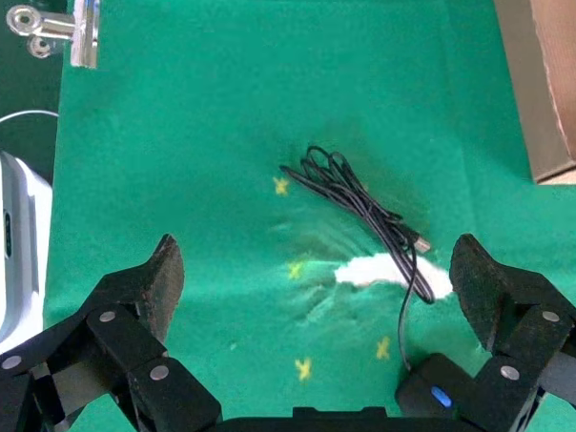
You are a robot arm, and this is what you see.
Prompt: I need the actual distance from the mouse at column 439, row 392 to the surface at column 453, row 139, not the on-screen one. Report lengths in cm. Just the number.
Response: 21.1

Prompt: Is the mouse at column 439, row 392 more than 48 centimetres from where the picture was taken?
Response: no

Prompt: Which is at a greater distance from the camera, the surface at column 125, row 233 or the surface at column 453, row 139?
Response: surface at column 453, row 139

Prompt: What's the depth of the surface at column 10, row 225 in this frame, in cm? Just the number.
Response: 75.6

Prompt: What's the camera's distance to the surface at column 275, row 29, in cm? Just the number.
Response: 37.2

Prompt: Looking at this photo, what's the depth of the surface at column 542, row 174, in cm? Just the number.
Response: 35.6

Prompt: Please compute the straight-line distance between the surface at column 10, row 225 and the surface at column 542, row 174. Report lengths in cm. Just the number.
Response: 83.1

